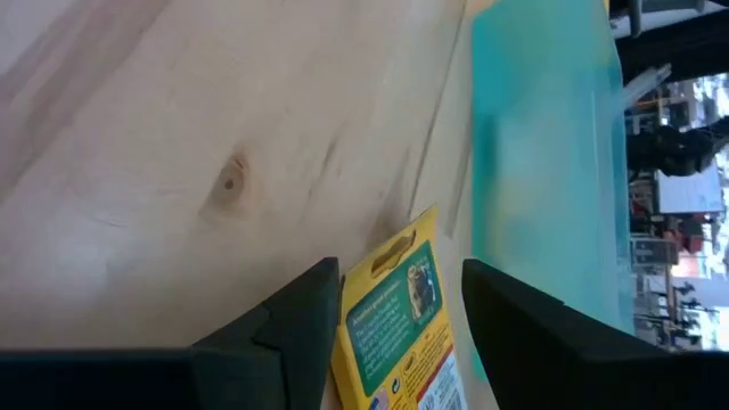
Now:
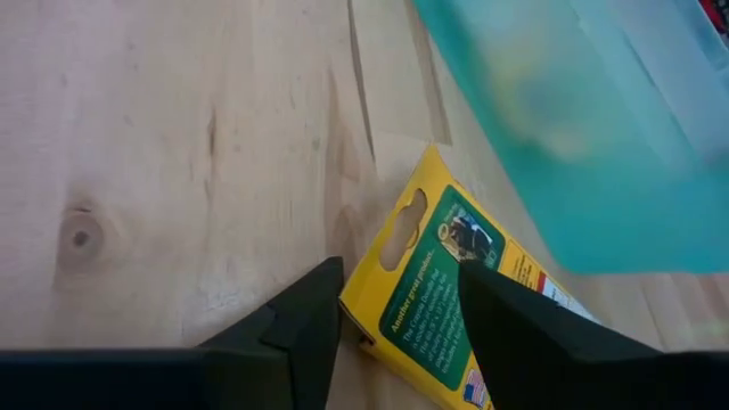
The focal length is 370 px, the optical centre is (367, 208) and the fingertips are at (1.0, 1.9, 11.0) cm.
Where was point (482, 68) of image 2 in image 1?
[496, 197]
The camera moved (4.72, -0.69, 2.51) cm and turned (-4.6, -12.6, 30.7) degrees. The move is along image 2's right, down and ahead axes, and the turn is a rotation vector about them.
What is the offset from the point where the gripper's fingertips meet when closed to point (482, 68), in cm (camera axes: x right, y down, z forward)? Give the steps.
Match in image 1: (496, 197)
Lens distortion: small
Corrected for the turn = (496, 197) rotated by (4.6, 12.6, -30.7) degrees = (559, 71)
Disparity in x = 559 − 482 = 77 px
Pixels from centre = 559 − 367 = 192 px
Depth = (focal length × move right − pixels from centre × move ahead) / disparity = (370 × 4.72 − 192 × 2.51) / 77 = (1746.4 − 481.92) / 77 = 1264.48 / 77 = 16.4 cm
Right of the camera = (x − centre x) × depth / focal length = (482 − 367) × 16.4 / 370 = 5.1 cm
Down from the camera = (y − centre y) × depth / focal length = (68 − 208) × 16.4 / 370 = -6.2 cm
Offset = (right, down, depth) − fingertips = (5.1, -6.2, 16.4) − (1.0, 1.9, 11.0) = (4.1, -8.1, 5.4) cm
Between the fingers? no
